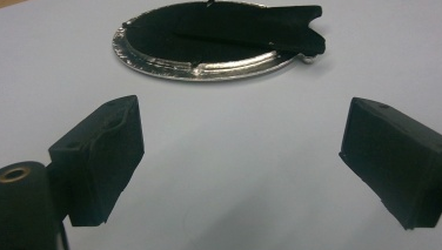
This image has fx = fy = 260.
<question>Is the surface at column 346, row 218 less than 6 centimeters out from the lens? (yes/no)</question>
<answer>No.</answer>
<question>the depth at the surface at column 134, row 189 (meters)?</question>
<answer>0.137 meters.</answer>
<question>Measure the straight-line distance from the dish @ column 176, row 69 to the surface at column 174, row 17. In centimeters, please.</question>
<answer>7.9 centimeters.</answer>
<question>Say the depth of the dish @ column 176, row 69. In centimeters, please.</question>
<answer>19.7 centimeters.</answer>
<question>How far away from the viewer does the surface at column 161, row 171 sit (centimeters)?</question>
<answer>14.4 centimeters.</answer>
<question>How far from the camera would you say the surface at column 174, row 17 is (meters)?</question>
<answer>0.244 meters.</answer>
